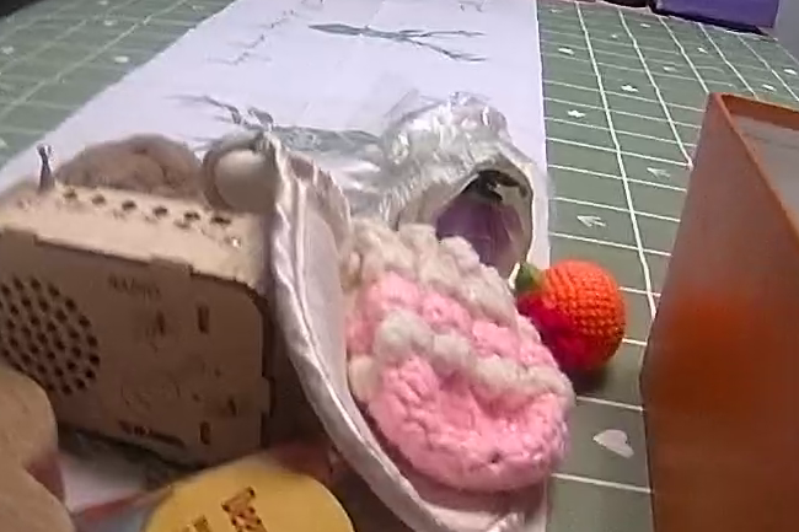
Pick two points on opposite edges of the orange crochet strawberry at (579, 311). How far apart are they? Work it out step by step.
Real size: about 4.2 cm
Endpoints: (548, 267), (613, 359)
Size in the image = sqrt((613 - 548)^2 + (359 - 267)^2) = 113 px
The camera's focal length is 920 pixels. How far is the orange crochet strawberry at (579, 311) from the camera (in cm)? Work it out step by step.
Depth = focal length * real size / size in the image = 920 * 4.2 / 113 = 34.2 cm
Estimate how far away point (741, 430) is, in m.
0.20
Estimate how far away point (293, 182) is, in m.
0.25
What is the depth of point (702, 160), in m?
0.28
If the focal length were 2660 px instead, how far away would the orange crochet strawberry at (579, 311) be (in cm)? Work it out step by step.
Depth = focal length * real size / size in the image = 2660 * 4.2 / 113 = 98.9 cm
